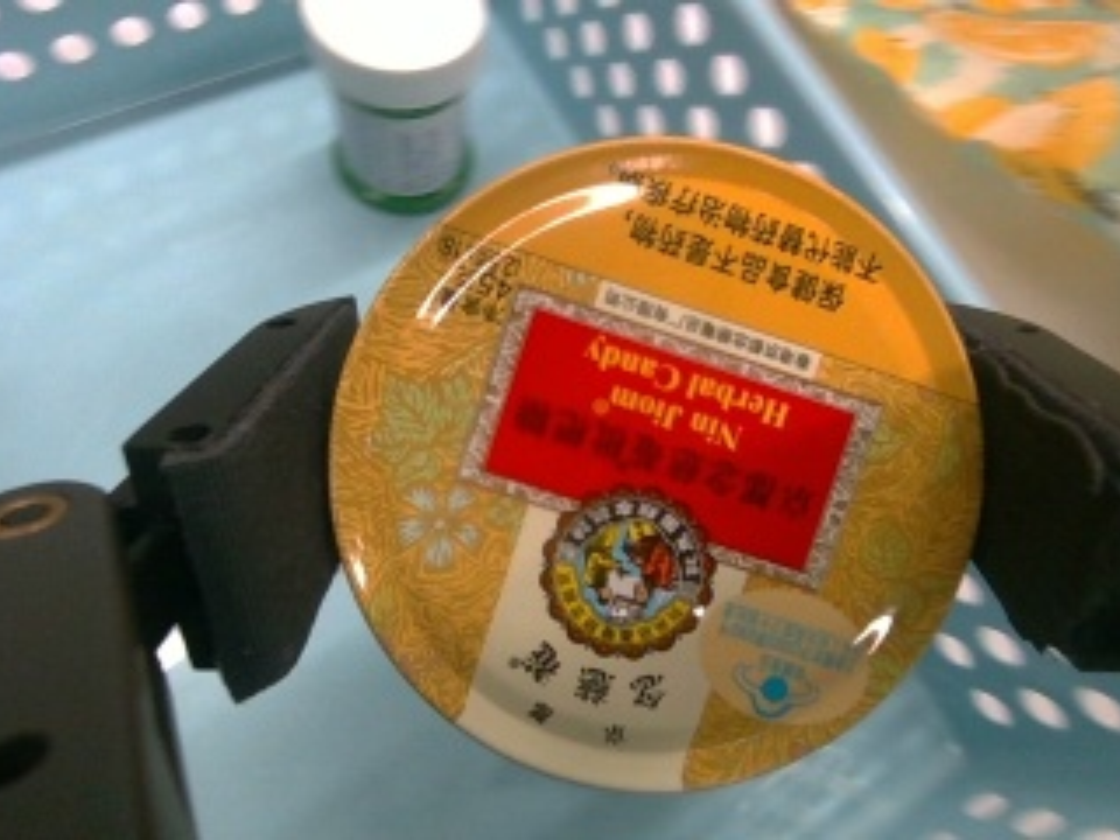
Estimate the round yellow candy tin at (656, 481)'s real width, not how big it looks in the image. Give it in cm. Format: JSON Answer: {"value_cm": 7}
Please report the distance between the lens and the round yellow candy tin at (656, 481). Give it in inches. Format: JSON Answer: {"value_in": 3}
